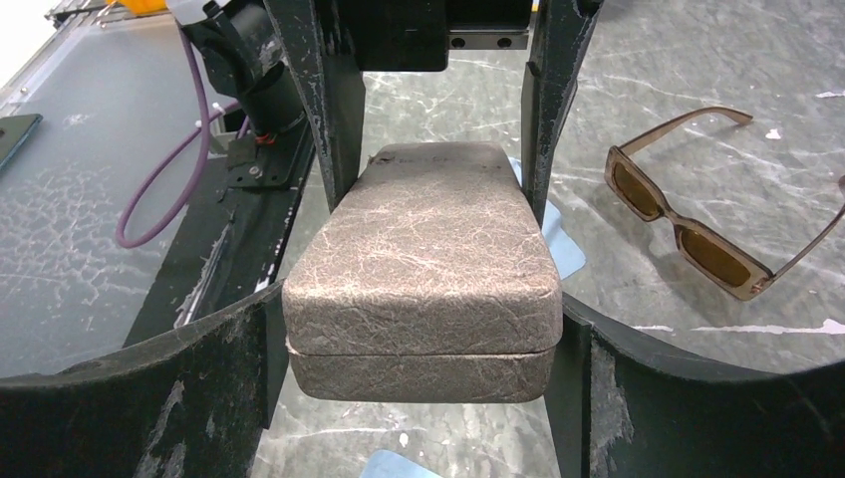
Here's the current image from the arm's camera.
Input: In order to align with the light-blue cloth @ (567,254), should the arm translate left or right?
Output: right
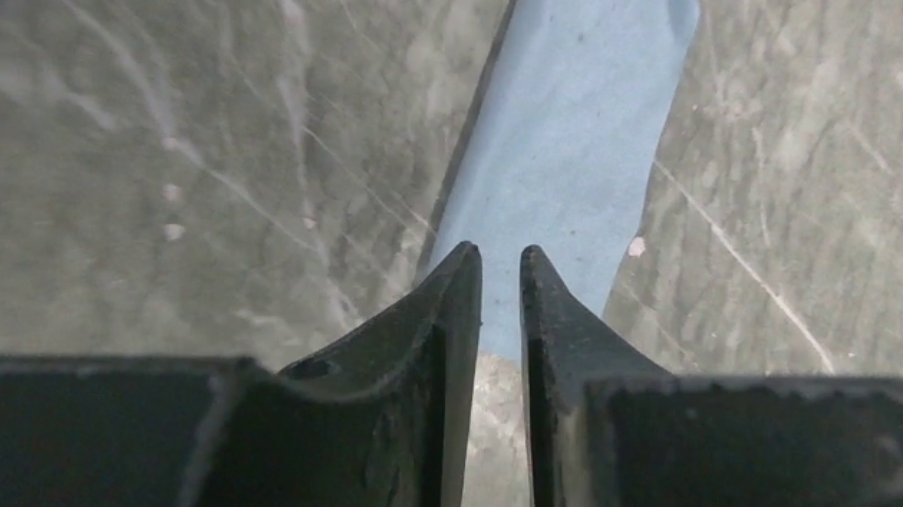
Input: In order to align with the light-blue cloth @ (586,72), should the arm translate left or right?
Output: right
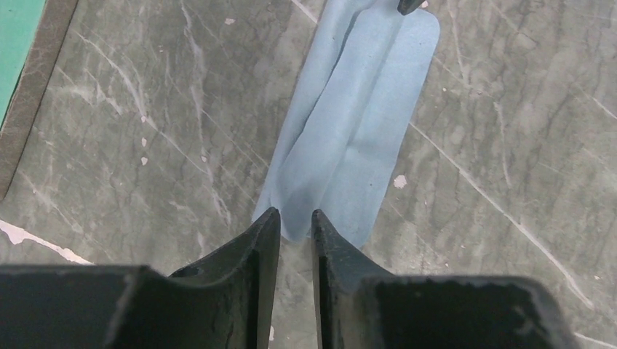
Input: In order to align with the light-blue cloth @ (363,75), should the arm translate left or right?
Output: right
